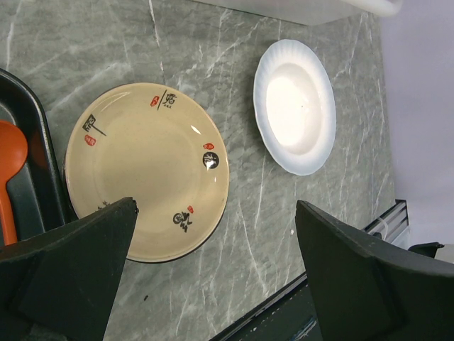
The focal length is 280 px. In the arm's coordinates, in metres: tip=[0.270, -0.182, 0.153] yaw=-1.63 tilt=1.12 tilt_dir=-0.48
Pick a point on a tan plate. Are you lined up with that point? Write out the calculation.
Tan plate: pixel (145, 143)
Going straight down, the gripper lands at: (120, 199)
Gap right in the picture: about 0.013 m
Gap up in the picture: about 0.052 m
Picture right, in the arm's axes = (cos(yaw), sin(yaw)) = (cos(-1.63), sin(-1.63)) = (-0.059, -0.998)
Picture up, in the arm's axes = (-sin(yaw), cos(yaw)) = (0.998, -0.059)
Move = gap right * picture right + gap up * picture up = 0.013 * (-0.059, -0.998) + 0.052 * (0.998, -0.059) = (0.051, -0.016) m
Target = tip + move = (0.270, -0.182) + (0.051, -0.016) = (0.321, -0.198) m
Length of the move = sqrt(0.051^2 + (-0.016)^2) = 0.053 m
Lined up (within 0.02 m)? 0.053 >= 0.02, so no
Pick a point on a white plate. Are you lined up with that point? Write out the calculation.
White plate: pixel (294, 97)
Going straight down, the gripper lands at: (120, 199)
Gap right in the picture: about 0.242 m
Gap up in the picture: about 0.152 m
Picture right, in the arm's axes = (cos(yaw), sin(yaw)) = (cos(-1.63), sin(-1.63)) = (-0.059, -0.998)
Picture up, in the arm's axes = (-sin(yaw), cos(yaw)) = (0.998, -0.059)
Move = gap right * picture right + gap up * picture up = 0.242 * (-0.059, -0.998) + 0.152 * (0.998, -0.059) = (0.137, -0.250) m
Target = tip + move = (0.270, -0.182) + (0.137, -0.250) = (0.407, -0.432) m
Length of the move = sqrt(0.137^2 + (-0.250)^2) = 0.285 m
Lined up (within 0.02 m)? 0.285 >= 0.02, so no
